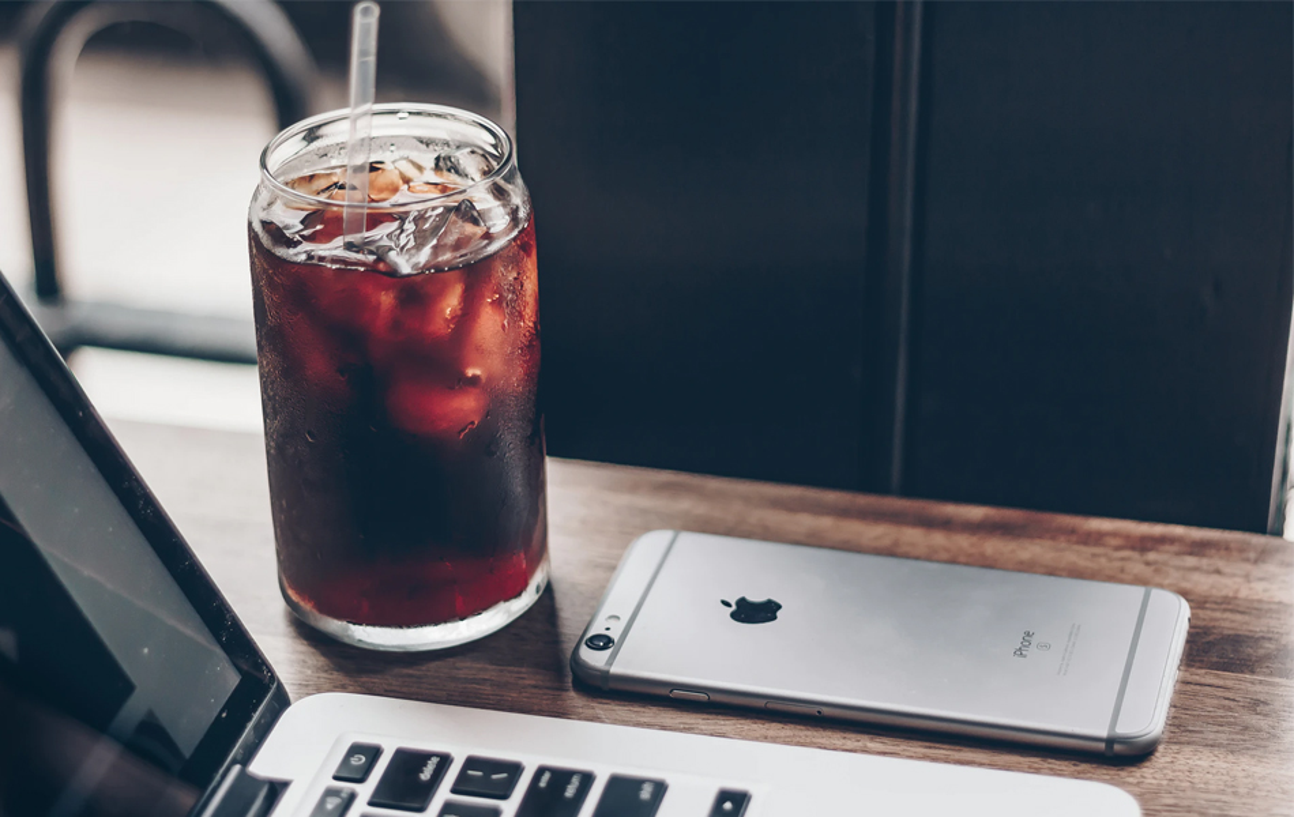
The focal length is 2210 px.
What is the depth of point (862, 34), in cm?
58.9
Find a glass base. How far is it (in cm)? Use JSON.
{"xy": [424, 632], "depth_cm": 55.2}
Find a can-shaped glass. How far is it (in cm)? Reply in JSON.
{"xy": [399, 379], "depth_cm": 51.9}
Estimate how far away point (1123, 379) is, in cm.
60.5
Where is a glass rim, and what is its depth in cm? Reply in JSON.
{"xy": [388, 110], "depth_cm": 55.8}
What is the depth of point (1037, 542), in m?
0.592
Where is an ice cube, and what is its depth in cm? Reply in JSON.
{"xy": [429, 237], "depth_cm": 51.6}
